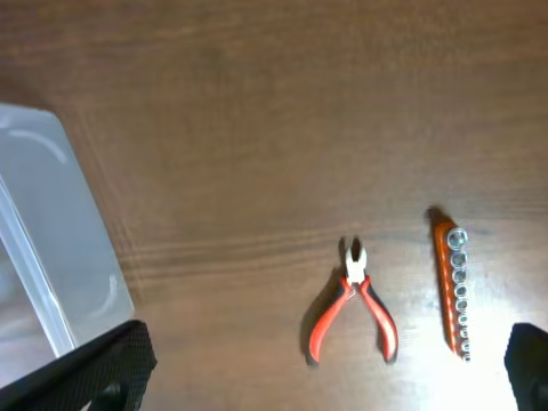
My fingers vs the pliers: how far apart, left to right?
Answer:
right by 0.021 m
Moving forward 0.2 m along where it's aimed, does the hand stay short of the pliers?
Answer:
no
